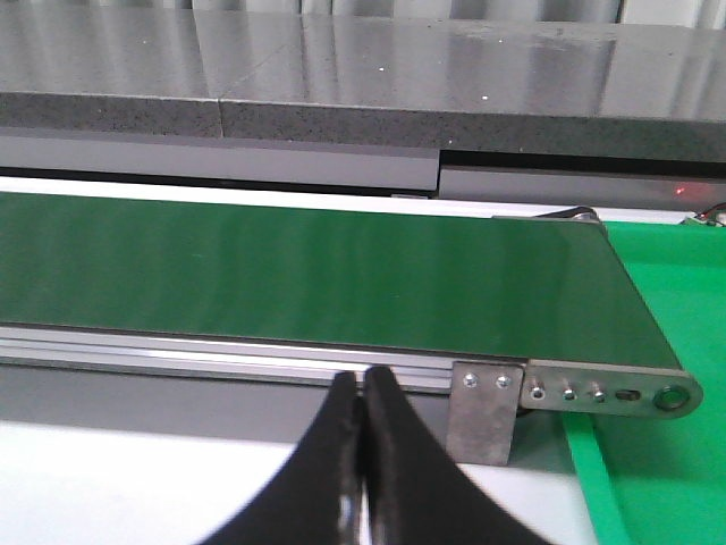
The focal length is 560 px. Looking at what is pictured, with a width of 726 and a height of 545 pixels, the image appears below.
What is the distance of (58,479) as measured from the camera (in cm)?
28.9

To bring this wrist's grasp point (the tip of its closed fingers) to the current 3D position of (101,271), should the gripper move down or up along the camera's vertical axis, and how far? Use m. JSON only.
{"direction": "up", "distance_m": 0.025}

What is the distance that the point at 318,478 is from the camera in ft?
0.245

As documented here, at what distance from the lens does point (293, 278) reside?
12.85 inches

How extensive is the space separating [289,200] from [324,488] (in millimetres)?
517

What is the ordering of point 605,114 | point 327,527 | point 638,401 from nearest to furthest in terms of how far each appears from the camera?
point 327,527
point 638,401
point 605,114

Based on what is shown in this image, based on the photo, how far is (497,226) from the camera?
38.4cm

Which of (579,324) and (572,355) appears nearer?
(572,355)

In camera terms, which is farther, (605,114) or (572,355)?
(605,114)

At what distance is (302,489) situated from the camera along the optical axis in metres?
0.072

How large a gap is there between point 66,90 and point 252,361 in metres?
0.422

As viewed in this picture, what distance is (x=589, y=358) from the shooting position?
269 millimetres

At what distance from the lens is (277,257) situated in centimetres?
34.6

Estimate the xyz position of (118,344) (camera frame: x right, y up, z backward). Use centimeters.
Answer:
(-12.2, -4.3, -28.6)

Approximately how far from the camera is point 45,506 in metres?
0.276

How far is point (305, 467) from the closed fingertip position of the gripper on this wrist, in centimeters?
4.0

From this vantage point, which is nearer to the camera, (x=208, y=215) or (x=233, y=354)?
(x=233, y=354)

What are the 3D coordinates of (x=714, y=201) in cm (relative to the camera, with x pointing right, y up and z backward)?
(35.5, 5.8, -56.3)

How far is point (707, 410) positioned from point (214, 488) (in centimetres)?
28.4

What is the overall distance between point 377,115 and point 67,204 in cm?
27.9

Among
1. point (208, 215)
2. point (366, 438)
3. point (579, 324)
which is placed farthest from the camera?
point (208, 215)

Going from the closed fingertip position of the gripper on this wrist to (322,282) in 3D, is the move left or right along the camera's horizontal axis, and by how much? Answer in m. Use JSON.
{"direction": "left", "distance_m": 0.024}

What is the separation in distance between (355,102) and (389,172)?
0.261ft

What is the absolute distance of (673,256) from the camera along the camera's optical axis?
0.467m

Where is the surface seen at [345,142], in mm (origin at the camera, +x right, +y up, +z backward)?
(-14, 115, -550)

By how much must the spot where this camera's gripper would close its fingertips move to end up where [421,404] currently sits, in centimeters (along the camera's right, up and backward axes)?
(3.0, -4.6, -18.3)

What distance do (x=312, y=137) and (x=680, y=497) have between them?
0.414 meters
